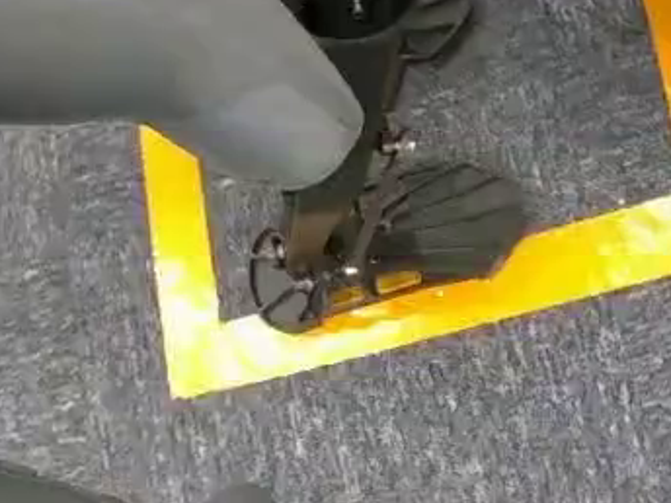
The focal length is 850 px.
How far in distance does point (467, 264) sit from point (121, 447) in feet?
1.258

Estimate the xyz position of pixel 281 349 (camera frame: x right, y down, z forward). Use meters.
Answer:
(-0.049, 0.091, 0.774)

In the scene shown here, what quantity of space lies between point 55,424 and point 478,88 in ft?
1.738

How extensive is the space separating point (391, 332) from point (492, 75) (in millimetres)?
244

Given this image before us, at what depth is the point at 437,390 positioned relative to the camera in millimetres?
708

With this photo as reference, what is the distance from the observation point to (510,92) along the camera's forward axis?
746 millimetres

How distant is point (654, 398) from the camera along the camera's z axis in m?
0.639

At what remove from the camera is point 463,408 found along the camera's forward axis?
69.5 cm

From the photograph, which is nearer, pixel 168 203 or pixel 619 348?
pixel 619 348

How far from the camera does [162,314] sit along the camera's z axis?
2.737 feet

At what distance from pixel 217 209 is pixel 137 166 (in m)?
0.112

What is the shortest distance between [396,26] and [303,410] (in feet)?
1.471

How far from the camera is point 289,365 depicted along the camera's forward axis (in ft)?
2.515

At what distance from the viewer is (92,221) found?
35.28 inches

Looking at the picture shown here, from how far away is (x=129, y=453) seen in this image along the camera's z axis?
813mm

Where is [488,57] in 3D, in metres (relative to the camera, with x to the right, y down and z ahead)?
(0.137, -0.171, 0.762)

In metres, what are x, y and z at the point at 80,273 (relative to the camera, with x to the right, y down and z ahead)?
(-0.263, 0.025, 0.887)

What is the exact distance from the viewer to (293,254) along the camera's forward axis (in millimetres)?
658

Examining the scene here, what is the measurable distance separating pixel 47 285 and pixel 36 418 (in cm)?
13.9
